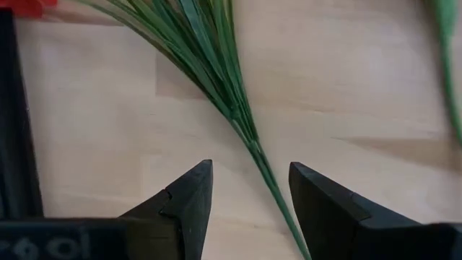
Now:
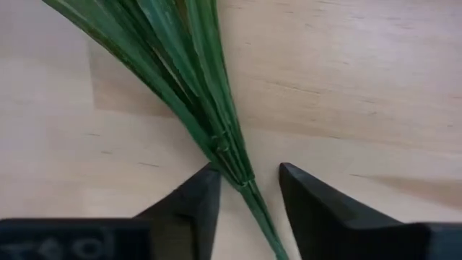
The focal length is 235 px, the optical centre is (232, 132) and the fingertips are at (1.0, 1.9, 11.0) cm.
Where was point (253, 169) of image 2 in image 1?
[258, 132]
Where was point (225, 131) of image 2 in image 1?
[238, 104]
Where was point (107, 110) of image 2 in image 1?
[164, 97]
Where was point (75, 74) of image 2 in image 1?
[144, 73]
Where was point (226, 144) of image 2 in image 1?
[238, 112]
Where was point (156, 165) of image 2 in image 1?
[194, 134]
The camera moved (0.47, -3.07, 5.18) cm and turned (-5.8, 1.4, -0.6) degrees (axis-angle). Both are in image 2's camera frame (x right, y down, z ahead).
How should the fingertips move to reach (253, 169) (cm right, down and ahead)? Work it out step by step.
Same point in image 1: (258, 132)
Lens distortion: small
Without the rotation = (258, 132) rotated by (5.8, -1.4, 0.6) degrees = (252, 108)
Disparity in y = 108 − 169 = -61 px
Pixels from centre = 108 − 132 = -24 px
Depth = (focal length × move down − pixels from centre × move ahead) ÷ disparity = (235 × (-3.07) − (-24) × 5.18) ÷ (-61) = (-721.45 − (-124.32)) ÷ (-61) = -597.13 ÷ (-61) = 9.8 cm
Right of the camera = (x − centre x) × depth ÷ focal length = (253 − 232) × 9.8 ÷ 235 = 0.9 cm
Down from the camera = (y − centre y) × depth ÷ focal length = (169 − 132) × 9.8 ÷ 235 = 1.5 cm
Offset = (right, down, depth) − fingertips = (0.9, 1.5, 9.8) − (1.0, 1.9, 11.0) = (-0.1, -0.4, -1.2) cm
If I closed now, would that point be between the fingertips? yes
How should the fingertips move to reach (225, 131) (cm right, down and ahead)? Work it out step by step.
Same point in image 1: (238, 104)
Lens distortion: small
Without the rotation = (238, 104) rotated by (5.8, -1.4, 0.6) degrees = (233, 80)
Disparity in y = 80 − 131 = -51 px
Pixels from centre = 80 − 132 = -52 px
Depth = (focal length × move down − pixels from centre × move ahead) ÷ disparity = (235 × (-3.07) − (-52) × 5.18) ÷ (-51) = (-721.45 − (-269.36)) ÷ (-51) = -452.09 ÷ (-51) = 8.9 cm
Right of the camera = (x − centre x) × depth ÷ focal length = (225 − 232) × 8.9 ÷ 235 = -0.3 cm
Down from the camera = (y − centre y) × depth ÷ focal length = (131 − 132) × 8.9 ÷ 235 = 0.0 cm
Offset = (right, down, depth) − fingertips = (-0.3, 0.0, 8.9) − (1.0, 1.9, 11.0) = (-1.3, -1.9, -2.1) cm
If I closed now, would that point be between the fingertips? no
